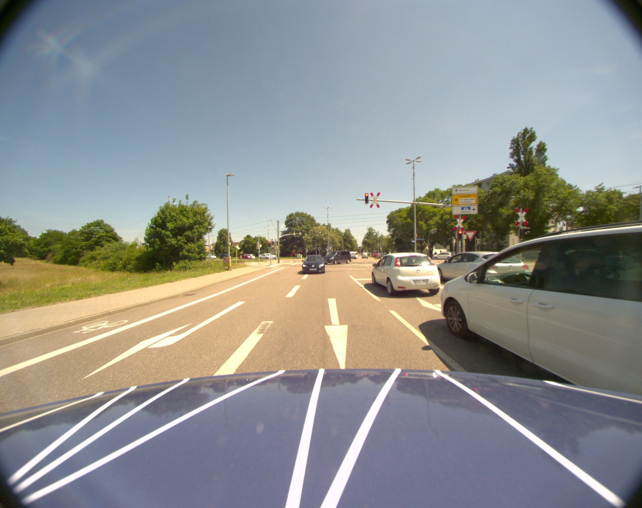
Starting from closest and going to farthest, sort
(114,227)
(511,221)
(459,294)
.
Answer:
(459,294), (511,221), (114,227)

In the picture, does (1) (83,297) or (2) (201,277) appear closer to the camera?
(1) (83,297)

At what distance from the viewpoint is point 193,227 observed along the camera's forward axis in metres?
33.3

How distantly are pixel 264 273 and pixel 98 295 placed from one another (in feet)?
37.5

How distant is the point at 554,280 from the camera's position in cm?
226

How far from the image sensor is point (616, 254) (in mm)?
1831

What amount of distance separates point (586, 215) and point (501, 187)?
13.6 meters

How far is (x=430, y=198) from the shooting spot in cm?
6473

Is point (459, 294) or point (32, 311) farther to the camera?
point (32, 311)

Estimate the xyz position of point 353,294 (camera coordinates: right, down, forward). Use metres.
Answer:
(1.26, 1.50, 9.03)

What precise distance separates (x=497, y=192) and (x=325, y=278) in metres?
44.6

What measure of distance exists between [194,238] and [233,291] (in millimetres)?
24685

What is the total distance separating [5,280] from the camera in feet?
80.6

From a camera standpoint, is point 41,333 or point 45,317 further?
point 45,317

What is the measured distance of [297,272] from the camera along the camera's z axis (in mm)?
19725

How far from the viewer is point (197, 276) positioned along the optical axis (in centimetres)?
1586

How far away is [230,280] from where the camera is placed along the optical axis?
14749 millimetres

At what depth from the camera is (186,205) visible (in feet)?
123

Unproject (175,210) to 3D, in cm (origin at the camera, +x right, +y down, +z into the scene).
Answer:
(-2200, -686, 3377)

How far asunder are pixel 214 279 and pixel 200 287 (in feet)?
10.3

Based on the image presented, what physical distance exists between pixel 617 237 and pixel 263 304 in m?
68.9

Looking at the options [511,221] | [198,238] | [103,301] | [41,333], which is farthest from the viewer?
[511,221]

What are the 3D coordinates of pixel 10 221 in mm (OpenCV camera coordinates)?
(-26514, -2948, 19191)
